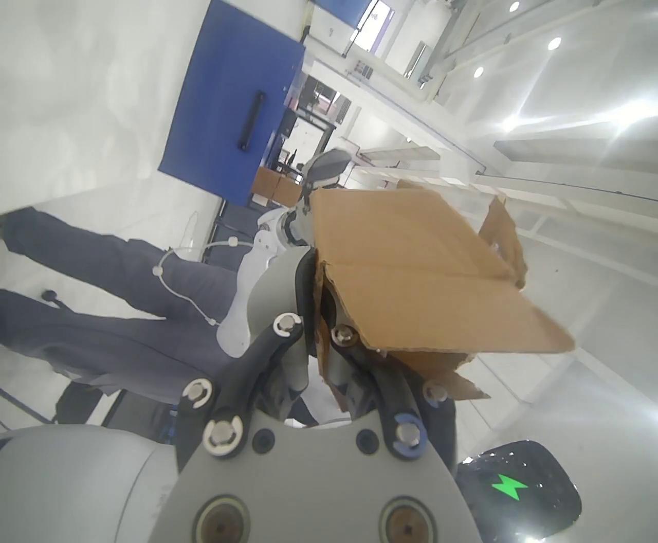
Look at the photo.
| closer one (the spot at pixel 75,493, the carton @ 410,277) | the carton @ 410,277 |
| farthest of the spot at pixel 260,393 and the spot at pixel 427,162 | the spot at pixel 427,162 |
| the spot at pixel 398,28 range from camera | 501cm |
| estimated 3D distance, the carton @ 410,277 to the spot at pixel 75,493 | 45cm |
| the spot at pixel 400,407 depth | 7cm |
| depth to the spot at pixel 521,167 | 486cm |
